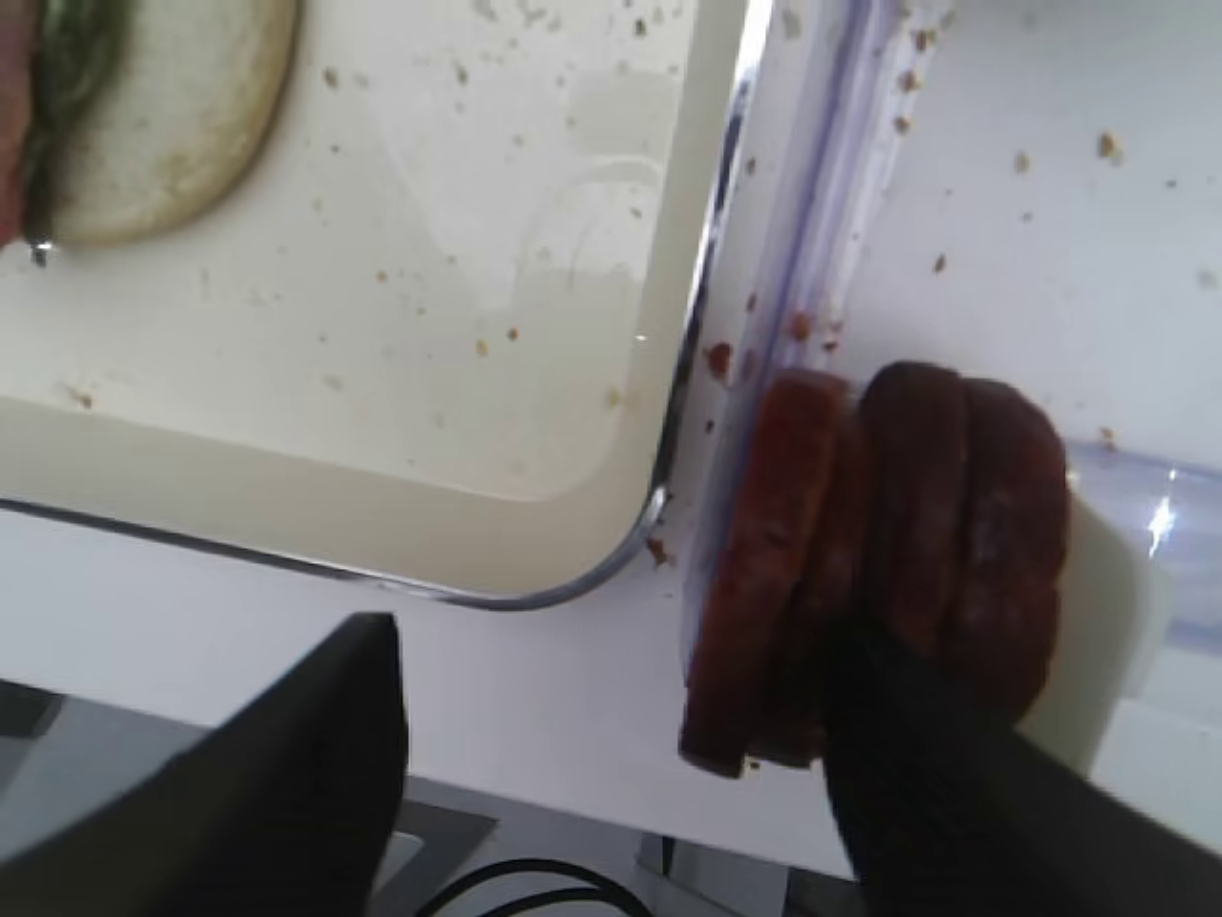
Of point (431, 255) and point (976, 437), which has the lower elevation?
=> point (431, 255)
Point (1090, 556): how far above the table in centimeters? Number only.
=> 5.2
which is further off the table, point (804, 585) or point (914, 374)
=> point (804, 585)
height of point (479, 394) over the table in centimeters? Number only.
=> 0.0
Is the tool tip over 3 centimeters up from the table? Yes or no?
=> yes
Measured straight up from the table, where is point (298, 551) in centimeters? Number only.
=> 2.3
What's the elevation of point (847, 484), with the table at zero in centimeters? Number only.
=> 5.4
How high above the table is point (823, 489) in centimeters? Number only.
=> 5.8
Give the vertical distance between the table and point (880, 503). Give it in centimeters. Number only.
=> 5.4
